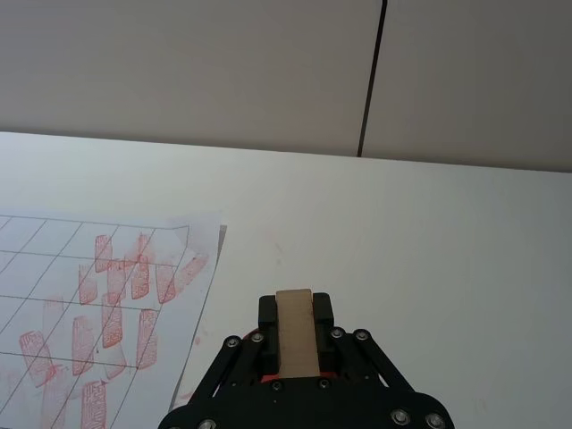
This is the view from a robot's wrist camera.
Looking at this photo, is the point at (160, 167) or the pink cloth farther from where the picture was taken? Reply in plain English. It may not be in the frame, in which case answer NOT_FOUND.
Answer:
NOT_FOUND
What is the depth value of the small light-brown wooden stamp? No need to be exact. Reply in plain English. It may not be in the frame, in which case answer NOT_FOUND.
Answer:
Measured from the camera, the small light-brown wooden stamp is 15 cm away.
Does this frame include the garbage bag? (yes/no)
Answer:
No.
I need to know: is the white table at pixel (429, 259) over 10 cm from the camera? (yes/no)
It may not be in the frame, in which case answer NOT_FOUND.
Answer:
Yes.
